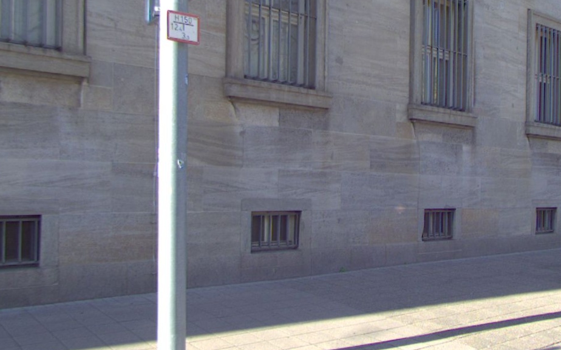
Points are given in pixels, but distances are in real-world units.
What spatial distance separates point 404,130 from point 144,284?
15.3 ft

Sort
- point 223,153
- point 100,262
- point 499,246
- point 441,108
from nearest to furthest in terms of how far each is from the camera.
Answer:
point 100,262 < point 223,153 < point 441,108 < point 499,246

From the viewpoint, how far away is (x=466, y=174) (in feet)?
34.2

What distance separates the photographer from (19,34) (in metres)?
6.75

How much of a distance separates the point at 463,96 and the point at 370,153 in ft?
8.19

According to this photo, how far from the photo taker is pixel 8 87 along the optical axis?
6.43 metres

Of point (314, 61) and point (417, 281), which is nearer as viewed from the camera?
point (417, 281)

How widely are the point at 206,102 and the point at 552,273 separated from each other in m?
5.73

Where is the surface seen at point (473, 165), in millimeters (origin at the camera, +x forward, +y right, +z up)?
(10566, 3484, 164)

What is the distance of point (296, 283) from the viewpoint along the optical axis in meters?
7.74

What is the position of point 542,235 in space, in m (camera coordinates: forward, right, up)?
(11.79, 5.36, -1.18)

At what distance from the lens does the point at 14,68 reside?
6.40m

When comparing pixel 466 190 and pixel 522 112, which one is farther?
pixel 522 112

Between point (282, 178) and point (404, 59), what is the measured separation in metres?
2.98

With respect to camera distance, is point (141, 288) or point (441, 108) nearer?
point (141, 288)

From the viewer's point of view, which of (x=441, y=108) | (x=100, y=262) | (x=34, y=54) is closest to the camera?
(x=34, y=54)

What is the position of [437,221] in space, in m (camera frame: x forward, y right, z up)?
(10.35, 2.77, -0.78)

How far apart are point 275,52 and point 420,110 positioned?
2.67m

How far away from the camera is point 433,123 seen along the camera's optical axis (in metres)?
9.95

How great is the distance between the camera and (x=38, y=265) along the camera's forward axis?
662cm

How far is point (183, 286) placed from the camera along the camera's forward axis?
7.38 m

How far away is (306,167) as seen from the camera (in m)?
8.48

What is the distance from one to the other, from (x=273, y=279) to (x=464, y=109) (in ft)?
15.4
